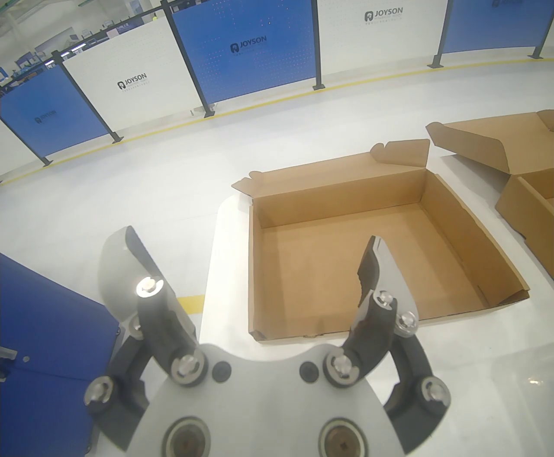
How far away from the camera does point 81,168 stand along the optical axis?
8.760ft

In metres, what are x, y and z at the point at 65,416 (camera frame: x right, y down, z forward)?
(-0.782, 0.721, 0.689)

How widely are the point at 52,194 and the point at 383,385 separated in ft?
11.703

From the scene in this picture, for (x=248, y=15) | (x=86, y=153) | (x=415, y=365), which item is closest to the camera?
(x=415, y=365)

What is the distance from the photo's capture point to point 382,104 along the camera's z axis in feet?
6.682

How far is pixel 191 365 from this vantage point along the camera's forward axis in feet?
0.194

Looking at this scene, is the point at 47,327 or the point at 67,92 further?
the point at 67,92

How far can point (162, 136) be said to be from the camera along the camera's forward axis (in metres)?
2.663

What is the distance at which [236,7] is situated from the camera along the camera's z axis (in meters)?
1.953

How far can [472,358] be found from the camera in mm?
224

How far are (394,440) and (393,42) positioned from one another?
3.453 meters

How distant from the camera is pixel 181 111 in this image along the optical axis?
2870mm

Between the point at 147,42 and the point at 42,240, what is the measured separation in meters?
2.346

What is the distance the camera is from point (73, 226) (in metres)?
1.841

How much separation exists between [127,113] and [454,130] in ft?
11.804

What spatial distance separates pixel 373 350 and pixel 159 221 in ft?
5.916

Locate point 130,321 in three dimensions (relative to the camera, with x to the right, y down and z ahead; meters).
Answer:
(-0.053, 0.036, 0.077)

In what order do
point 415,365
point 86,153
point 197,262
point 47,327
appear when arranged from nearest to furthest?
point 415,365 → point 47,327 → point 197,262 → point 86,153

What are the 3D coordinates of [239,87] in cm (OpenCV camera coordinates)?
(-36.5, -181.5, 260.5)

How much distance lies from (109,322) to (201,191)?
3.695 feet

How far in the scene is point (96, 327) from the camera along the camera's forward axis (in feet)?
2.983

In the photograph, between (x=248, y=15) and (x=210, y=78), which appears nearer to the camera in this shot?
(x=248, y=15)
